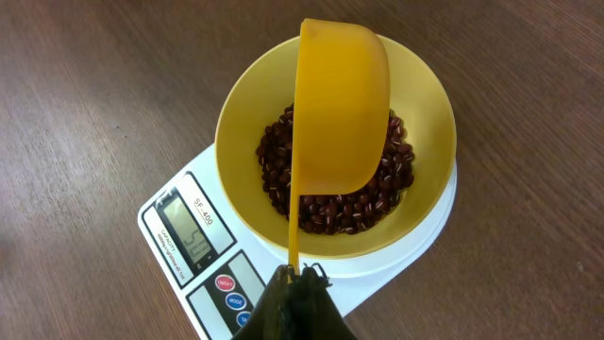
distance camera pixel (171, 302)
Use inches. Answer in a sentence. The depth of pixel (171, 302) is 9.2 in.
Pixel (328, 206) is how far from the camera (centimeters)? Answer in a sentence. From the viewpoint of this photo, pixel (328, 206) is 17.7 cm away.
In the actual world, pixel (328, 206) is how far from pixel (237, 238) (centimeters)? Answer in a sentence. Pixel (237, 238) lies at a distance from pixel (328, 206) of about 7.5 cm.
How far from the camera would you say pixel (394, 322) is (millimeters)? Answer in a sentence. The camera is separated from pixel (394, 322) by 202 mm.
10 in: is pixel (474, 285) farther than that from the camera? No
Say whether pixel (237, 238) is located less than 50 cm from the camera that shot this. Yes
